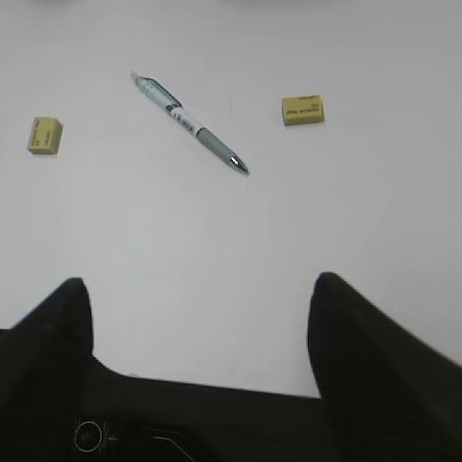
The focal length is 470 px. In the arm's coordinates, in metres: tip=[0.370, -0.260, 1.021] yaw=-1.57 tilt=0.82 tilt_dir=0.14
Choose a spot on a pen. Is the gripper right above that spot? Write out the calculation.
Pen: at (190, 121)
Spot straight below the gripper: (245, 370)
Gap right in the picture ≈ -0.037 m
Gap up in the picture ≈ 0.204 m
Picture right, in the arm's axes = (cos(yaw), sin(yaw)) = (cos(-1.57), sin(-1.57)) = (0.001, -1.000)
Picture up, in the arm's axes = (-sin(yaw), cos(yaw)) = (1.000, 0.001)
Move = gap right × picture right + gap up × picture up = -0.037 × (0.001, -1.000) + 0.204 × (1.000, 0.001) = (0.204, 0.037) m
Goal = tip + move = (0.370, -0.260) + (0.204, 0.037) = (0.574, -0.223) m
Distance to move = √(0.204² + 0.037²) = 0.207 m
Lined up (within 0.02 m)? 0.207 ≥ 0.02, so no
